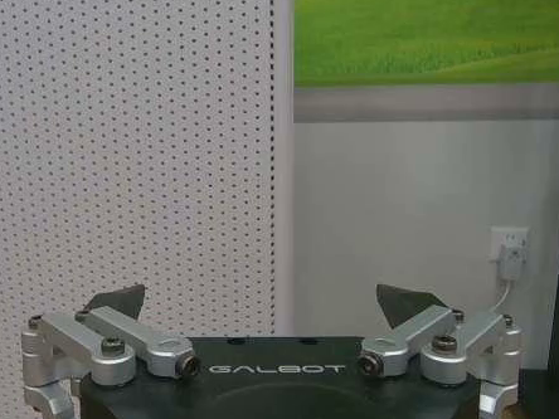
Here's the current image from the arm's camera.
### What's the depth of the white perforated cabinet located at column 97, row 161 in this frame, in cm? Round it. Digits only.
69

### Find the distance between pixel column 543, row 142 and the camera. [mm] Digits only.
1181

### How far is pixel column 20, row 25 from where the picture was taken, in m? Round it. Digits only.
0.64

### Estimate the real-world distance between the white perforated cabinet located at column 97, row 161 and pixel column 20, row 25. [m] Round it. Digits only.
0.22

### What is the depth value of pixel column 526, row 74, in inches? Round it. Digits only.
45

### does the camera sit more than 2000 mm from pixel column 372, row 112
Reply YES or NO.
NO.

